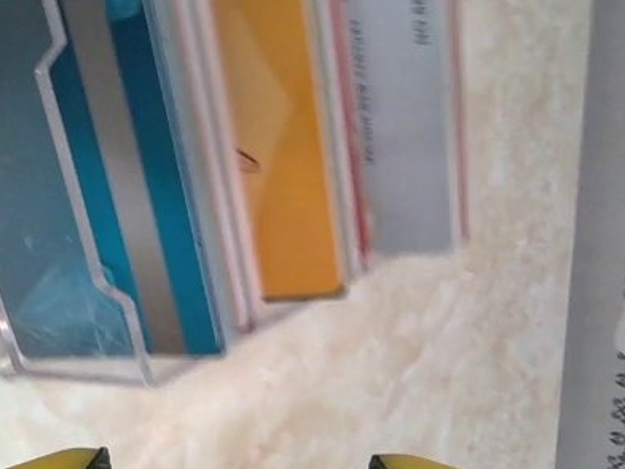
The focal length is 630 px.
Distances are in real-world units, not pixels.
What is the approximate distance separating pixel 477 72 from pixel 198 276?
29.0cm

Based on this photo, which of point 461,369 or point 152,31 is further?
point 461,369

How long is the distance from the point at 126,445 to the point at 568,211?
0.464 meters

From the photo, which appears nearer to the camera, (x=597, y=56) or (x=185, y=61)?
(x=185, y=61)

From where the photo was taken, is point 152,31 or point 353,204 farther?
point 353,204

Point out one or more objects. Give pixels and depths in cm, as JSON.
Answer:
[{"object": "pale grey card", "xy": [405, 88], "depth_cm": 16.3}, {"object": "credit cards", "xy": [276, 136], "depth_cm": 14.8}, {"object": "orange card", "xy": [270, 56], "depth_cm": 14.1}, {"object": "teal card", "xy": [158, 184], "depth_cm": 13.1}]

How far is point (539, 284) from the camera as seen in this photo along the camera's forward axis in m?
0.520

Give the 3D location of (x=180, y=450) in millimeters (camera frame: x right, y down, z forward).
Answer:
(-47, 77, 217)

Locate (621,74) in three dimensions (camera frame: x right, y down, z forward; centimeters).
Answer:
(26.2, -13.7, 57.4)

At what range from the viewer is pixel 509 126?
430 mm

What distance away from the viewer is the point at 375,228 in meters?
0.178

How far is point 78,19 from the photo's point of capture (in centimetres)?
11.8

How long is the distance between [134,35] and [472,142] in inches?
11.66

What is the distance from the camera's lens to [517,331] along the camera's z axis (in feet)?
1.608

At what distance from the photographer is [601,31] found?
1.885 feet

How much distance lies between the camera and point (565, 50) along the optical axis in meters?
0.505

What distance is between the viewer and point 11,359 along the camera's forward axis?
0.161 metres

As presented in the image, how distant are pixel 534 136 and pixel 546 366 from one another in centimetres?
20.8
